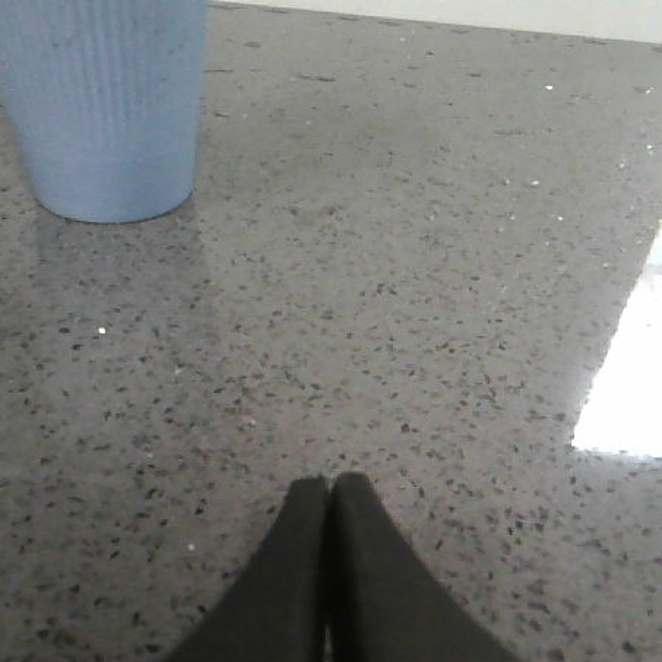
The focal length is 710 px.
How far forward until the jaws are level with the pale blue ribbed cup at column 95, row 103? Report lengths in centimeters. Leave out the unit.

12.9

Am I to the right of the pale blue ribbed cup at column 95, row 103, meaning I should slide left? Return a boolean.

true

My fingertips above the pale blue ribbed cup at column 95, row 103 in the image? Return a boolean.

false

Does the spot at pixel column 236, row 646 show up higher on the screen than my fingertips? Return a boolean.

false

